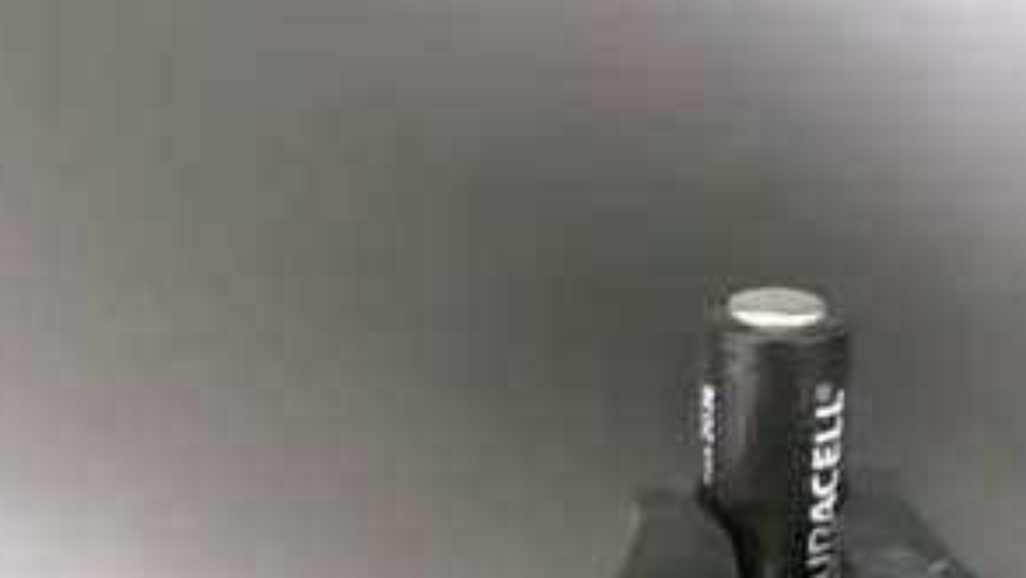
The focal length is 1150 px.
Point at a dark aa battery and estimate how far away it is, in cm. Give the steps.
Location: (775, 334)
Edge pixels: (702, 478), (842, 478)
Size in pixels = 842 - 702 = 140 px
True size ≈ 1.2 cm
Distance from the camera = focal length * true size / size in pixels = 1150 * 1.2 / 140 = 9.9 cm
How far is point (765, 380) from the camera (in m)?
0.096
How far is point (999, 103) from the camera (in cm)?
17.0
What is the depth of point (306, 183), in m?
0.191
